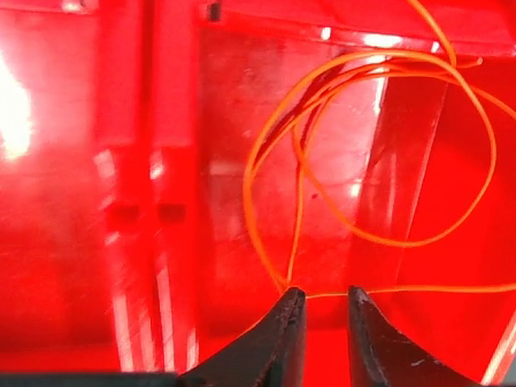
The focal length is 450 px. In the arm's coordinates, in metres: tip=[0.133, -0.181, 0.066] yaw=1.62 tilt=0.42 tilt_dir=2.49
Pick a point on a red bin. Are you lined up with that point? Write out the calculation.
Red bin: pixel (86, 193)
Going straight down, the gripper lands at: (290, 217)
Error right in the image: about -0.077 m
Error up in the image: about 0.022 m
Image right, in the arm's axes = (cos(yaw), sin(yaw)) = (cos(1.62), sin(1.62)) = (-0.049, 0.999)
Image up, in the arm's axes = (-sin(yaw), cos(yaw)) = (-0.999, -0.049)
Move = error right * image right + error up * image up = -0.077 * (-0.049, 0.999) + 0.022 * (-0.999, -0.049) = (-0.018, -0.078) m
Goal = tip + move = (0.133, -0.181) + (-0.018, -0.078) = (0.115, -0.259) m
Length of the move = sqrt((-0.018)^2 + (-0.078)^2) = 0.080 m
Lined up (within 0.02 m)? 0.080 >= 0.02, so no
